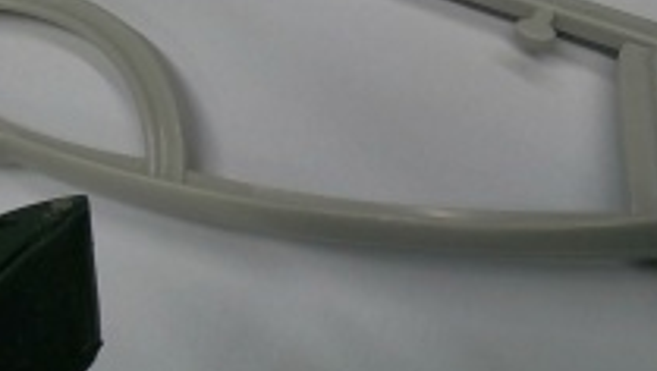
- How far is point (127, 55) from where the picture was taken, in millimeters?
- I'd say 182 mm.
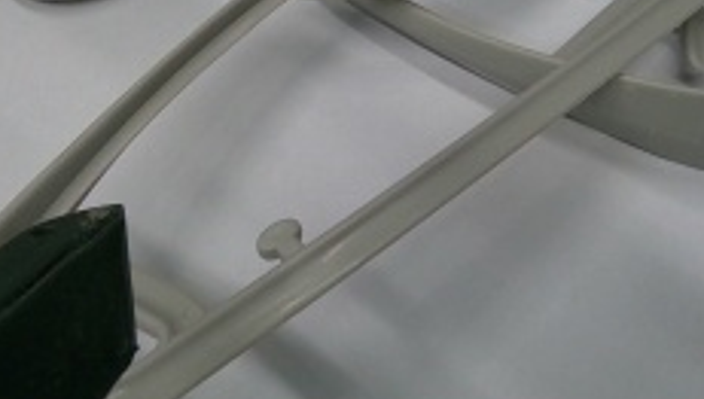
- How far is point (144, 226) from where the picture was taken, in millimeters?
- I'd say 187 mm.
